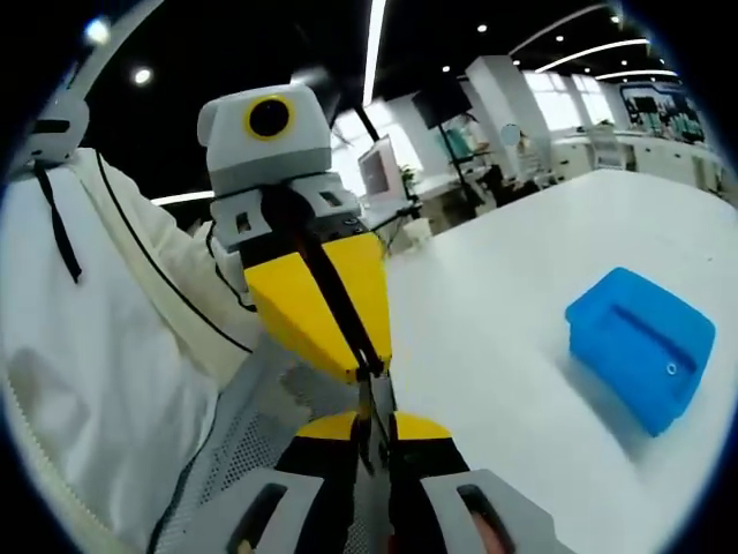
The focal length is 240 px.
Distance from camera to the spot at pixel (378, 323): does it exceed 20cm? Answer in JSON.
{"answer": false}
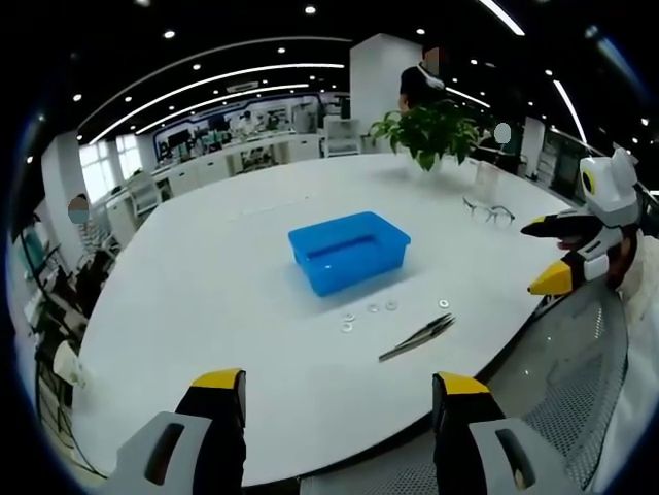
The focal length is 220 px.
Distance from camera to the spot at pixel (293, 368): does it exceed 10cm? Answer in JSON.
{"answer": true}
